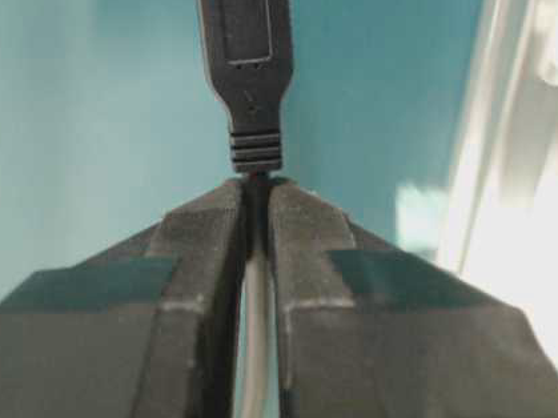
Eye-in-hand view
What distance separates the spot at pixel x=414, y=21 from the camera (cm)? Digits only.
18.3

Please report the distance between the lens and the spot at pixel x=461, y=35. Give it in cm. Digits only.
18.5

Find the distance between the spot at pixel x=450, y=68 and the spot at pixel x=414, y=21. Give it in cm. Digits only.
1.3

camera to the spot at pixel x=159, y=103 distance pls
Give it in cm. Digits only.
19.0

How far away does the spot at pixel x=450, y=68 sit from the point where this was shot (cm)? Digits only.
18.8

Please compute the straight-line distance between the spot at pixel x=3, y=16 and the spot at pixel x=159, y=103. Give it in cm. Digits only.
3.7

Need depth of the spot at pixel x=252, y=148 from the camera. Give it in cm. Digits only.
15.6

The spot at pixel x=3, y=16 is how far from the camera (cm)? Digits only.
17.8

